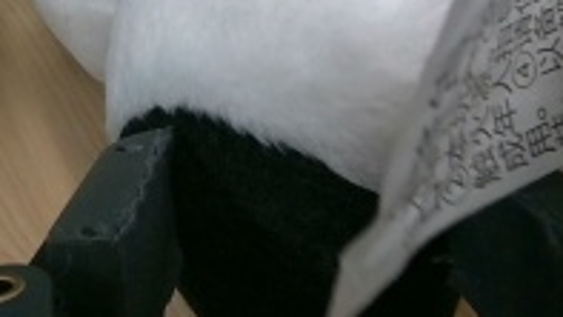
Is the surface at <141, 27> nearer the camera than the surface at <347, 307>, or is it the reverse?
surface at <347, 307>
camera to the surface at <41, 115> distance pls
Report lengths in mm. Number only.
275
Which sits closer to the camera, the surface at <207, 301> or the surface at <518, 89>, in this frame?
surface at <518, 89>
